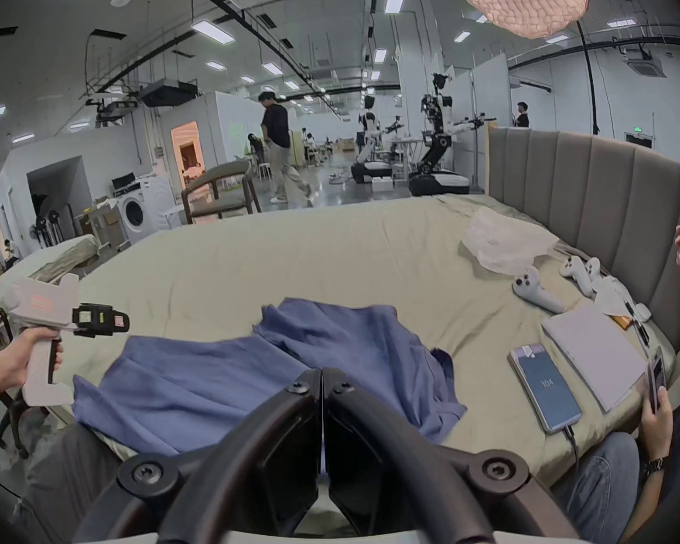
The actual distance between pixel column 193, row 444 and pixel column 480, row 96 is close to 386.9 centimetres.
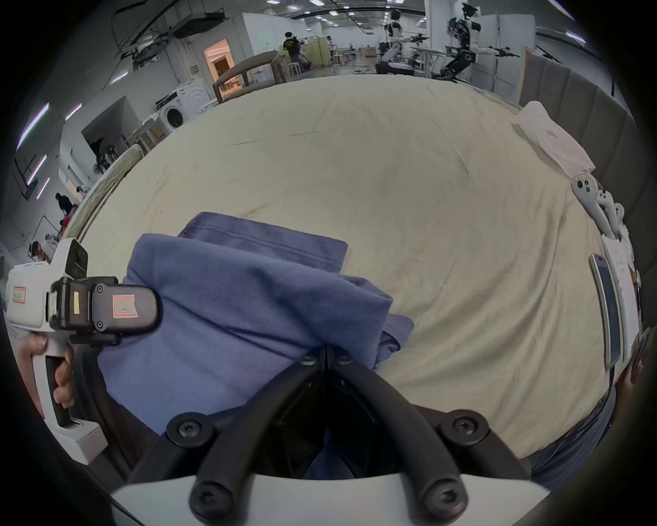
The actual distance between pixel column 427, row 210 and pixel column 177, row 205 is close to 31.2 centimetres.
